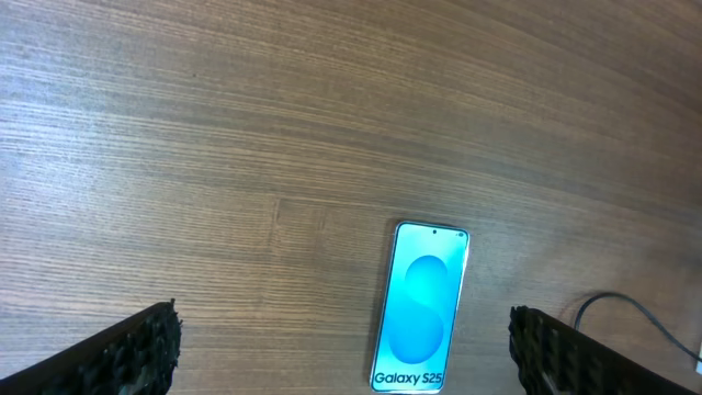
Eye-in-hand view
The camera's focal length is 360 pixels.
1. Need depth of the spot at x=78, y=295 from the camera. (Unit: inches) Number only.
9.4
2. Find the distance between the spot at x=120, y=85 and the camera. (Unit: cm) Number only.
23.8
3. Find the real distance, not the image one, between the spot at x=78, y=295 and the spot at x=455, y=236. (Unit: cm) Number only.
28.6
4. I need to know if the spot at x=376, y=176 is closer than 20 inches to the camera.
Yes.
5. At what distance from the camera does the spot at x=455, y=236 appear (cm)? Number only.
30.9
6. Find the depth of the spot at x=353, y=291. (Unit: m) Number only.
0.295
